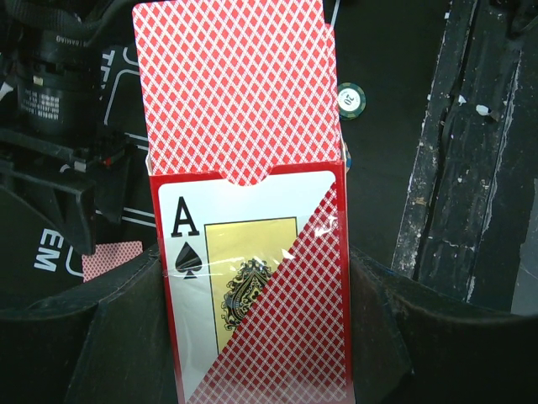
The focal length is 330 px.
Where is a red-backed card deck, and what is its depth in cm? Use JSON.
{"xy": [238, 75], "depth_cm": 10.7}
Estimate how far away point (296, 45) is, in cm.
10.8
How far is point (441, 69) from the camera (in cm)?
39.3
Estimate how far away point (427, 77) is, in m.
0.390
